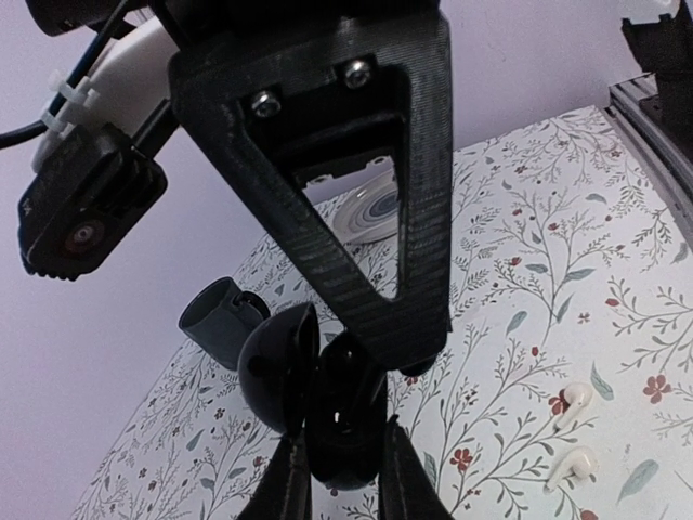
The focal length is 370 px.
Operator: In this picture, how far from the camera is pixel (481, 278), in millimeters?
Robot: 329 millimeters.
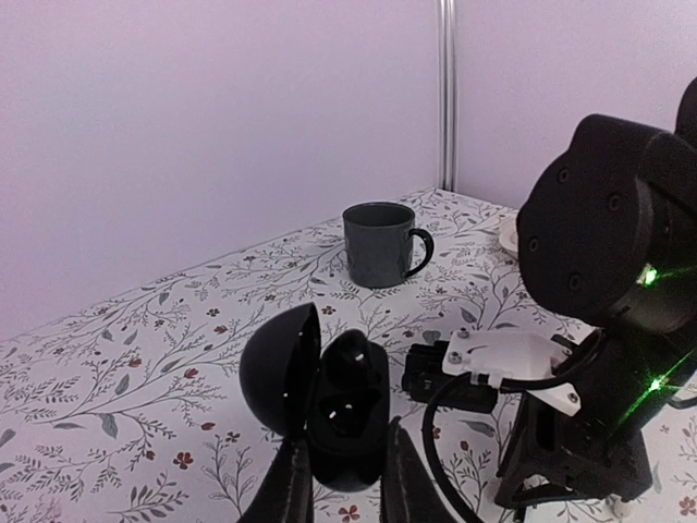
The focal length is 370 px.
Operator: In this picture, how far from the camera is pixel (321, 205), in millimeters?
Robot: 674 millimeters.
